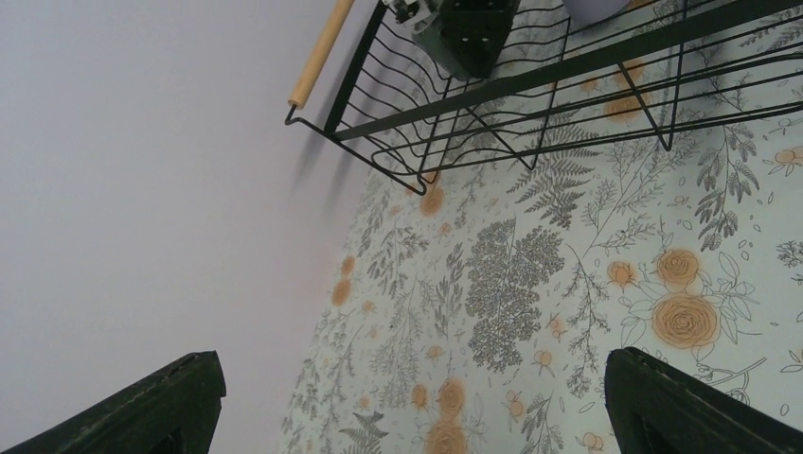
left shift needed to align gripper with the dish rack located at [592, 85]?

no

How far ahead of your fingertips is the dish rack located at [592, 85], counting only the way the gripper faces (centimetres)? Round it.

About 38 cm.

